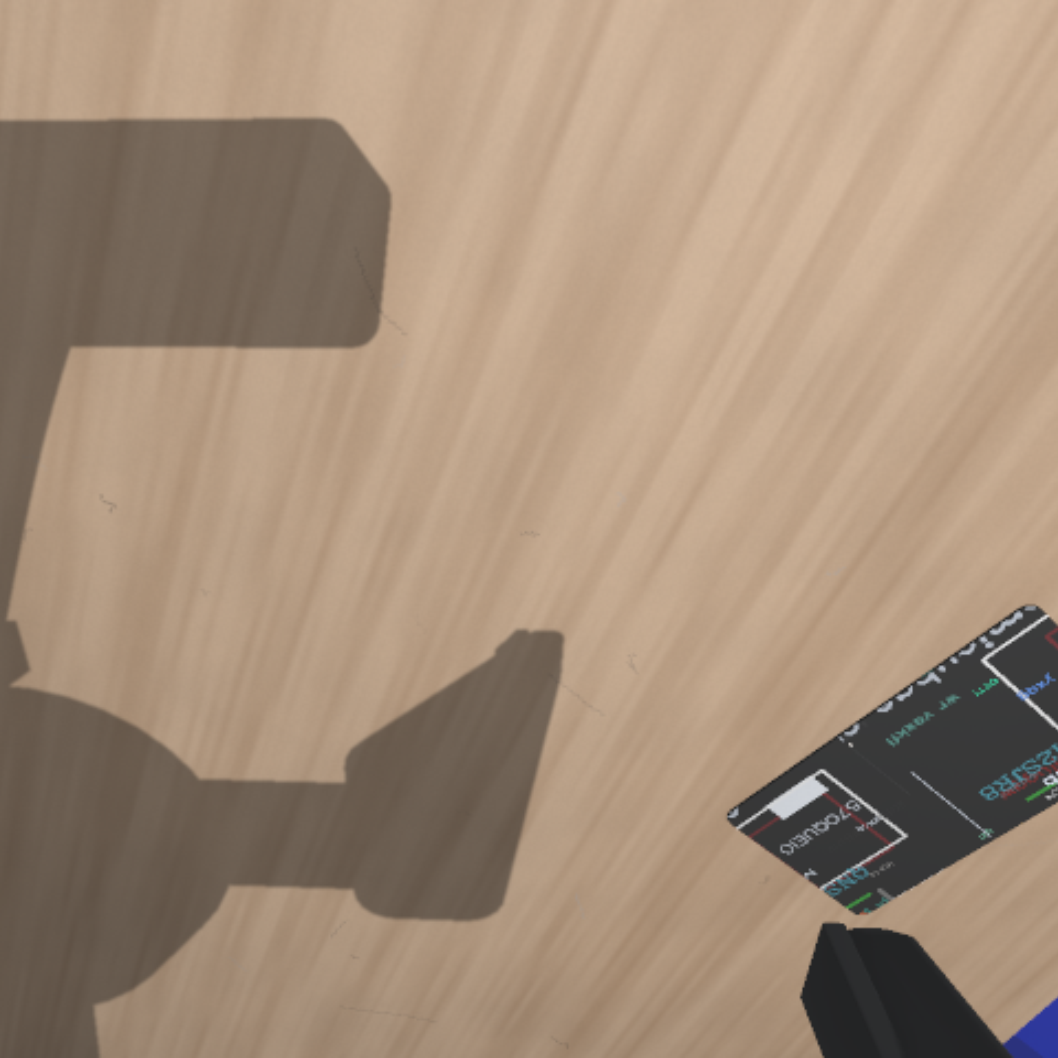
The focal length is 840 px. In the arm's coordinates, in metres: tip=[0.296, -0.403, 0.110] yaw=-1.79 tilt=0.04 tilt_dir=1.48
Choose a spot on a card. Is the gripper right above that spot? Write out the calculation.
Card: pixel (948, 763)
Where the gripper would land: (430, 528)
Offset right in the picture: about 0.122 m
Offset up in the picture: about -0.059 m
Picture right, in the arm's axes = (cos(yaw), sin(yaw)) = (cos(-1.79), sin(-1.79)) = (-0.217, -0.976)
Picture up, in the arm's axes = (-sin(yaw), cos(yaw)) = (0.976, -0.217)
Move = offset right * picture right + offset up * picture up = 0.122 * (-0.217, -0.976) + (-0.059) * (0.976, -0.217) = (-0.084, -0.106) m
New position = tip + move = (0.296, -0.403) + (-0.084, -0.106) = (0.212, -0.509) m
Distance to move = sqrt((-0.084)^2 + (-0.106)^2) = 0.135 m
Lined up (within 0.02 m)? 0.135 >= 0.02, so no
